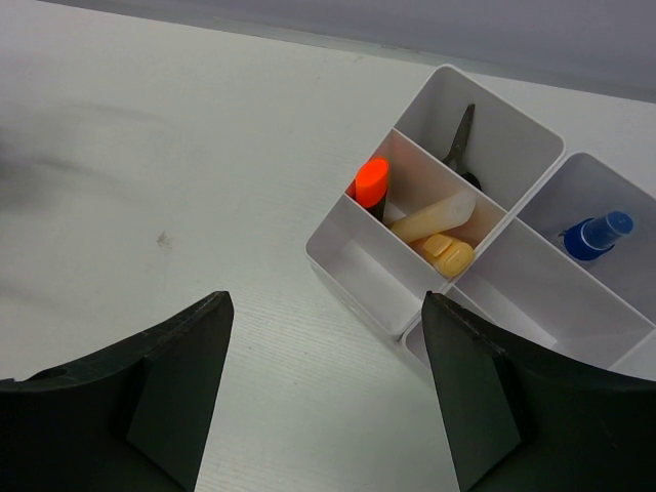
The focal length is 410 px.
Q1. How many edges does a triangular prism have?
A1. A triangular prism has nine edges.

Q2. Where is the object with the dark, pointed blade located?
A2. It is inside a compartment of a white container.

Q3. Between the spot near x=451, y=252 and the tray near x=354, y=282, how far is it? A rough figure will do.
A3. 12cm

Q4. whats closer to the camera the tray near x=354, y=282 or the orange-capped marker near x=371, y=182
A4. The orange-capped marker

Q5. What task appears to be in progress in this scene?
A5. Sorting small items into compartments

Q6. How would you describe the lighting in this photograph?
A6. Dim and somewhat uneven

